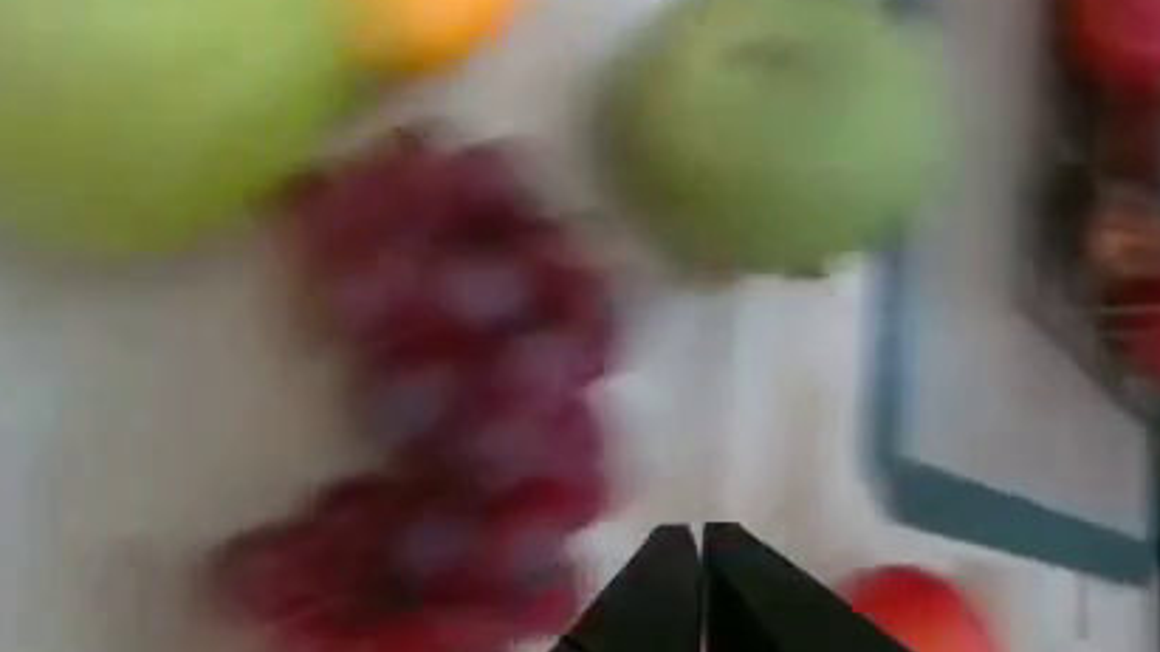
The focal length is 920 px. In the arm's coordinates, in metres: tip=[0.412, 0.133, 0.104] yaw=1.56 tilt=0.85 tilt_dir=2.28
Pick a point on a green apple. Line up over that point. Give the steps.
Green apple: at (74, 43)
Going straight down, the gripper lands at: (421, 568)
Error right in the image ≈ -0.065 m
Error up in the image ≈ 0.062 m
Image right, in the arm's axes = (cos(yaw), sin(yaw)) = (cos(1.56), sin(1.56)) = (0.011, 1.000)
Image up, in the arm's axes = (-sin(yaw), cos(yaw)) = (-1.000, 0.011)
Move = error right × image right + error up × image up = -0.065 × (0.011, 1.000) + 0.062 × (-1.000, 0.011) = (-0.063, -0.064) m
New position = tip + move = (0.412, 0.133) + (-0.063, -0.064) = (0.349, 0.069) m
Length of the move = √((-0.063)² + (-0.064)²) = 0.090 m
Lined up before the move (within 0.02 m)? 0.090 ≥ 0.02, so no
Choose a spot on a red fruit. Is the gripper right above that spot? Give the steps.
Red fruit: at (907, 599)
Going straight down, the gripper lands at: (421, 568)
Error right in the image ≈ 0.160 m
Error up in the image ≈ -0.009 m
Image right, in the arm's axes = (cos(yaw), sin(yaw)) = (cos(1.56), sin(1.56)) = (0.011, 1.000)
Image up, in the arm's axes = (-sin(yaw), cos(yaw)) = (-1.000, 0.011)
Move = error right × image right + error up × image up = 0.160 × (0.011, 1.000) + (-0.009) × (-1.000, 0.011) = (0.011, 0.160) m
New position = tip + move = (0.412, 0.133) + (0.011, 0.160) = (0.423, 0.293) m
Length of the move = √(0.011² + 0.160²) = 0.160 m
Lined up (within 0.02 m)? 0.160 ≥ 0.02, so no
